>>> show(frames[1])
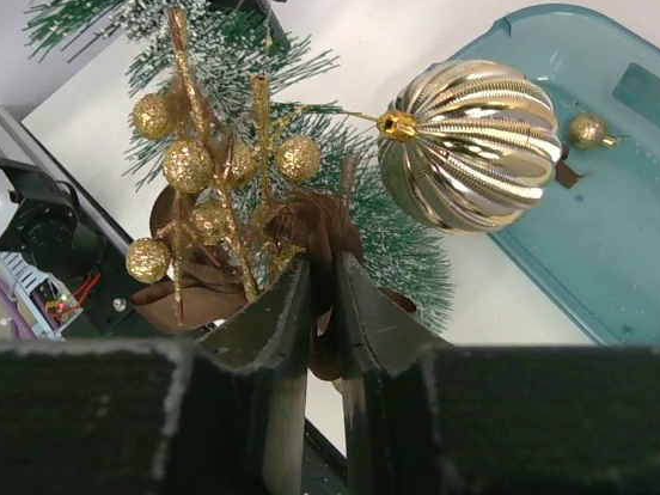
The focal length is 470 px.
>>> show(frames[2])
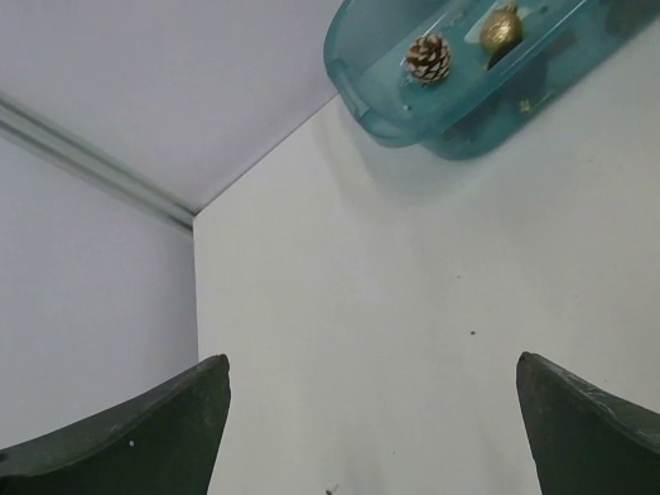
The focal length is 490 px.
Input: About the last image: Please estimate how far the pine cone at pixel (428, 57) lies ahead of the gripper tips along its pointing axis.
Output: 394 mm.
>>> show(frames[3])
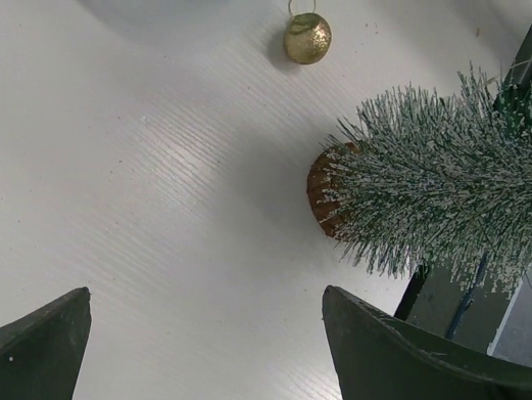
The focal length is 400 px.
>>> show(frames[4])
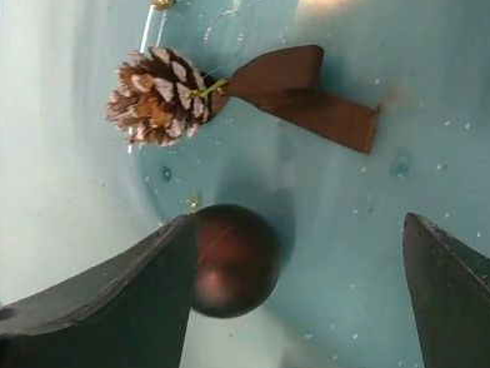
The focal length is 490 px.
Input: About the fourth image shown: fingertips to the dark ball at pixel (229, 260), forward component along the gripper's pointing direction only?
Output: 11 mm.
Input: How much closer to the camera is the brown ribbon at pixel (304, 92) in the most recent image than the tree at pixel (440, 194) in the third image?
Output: 36 mm.
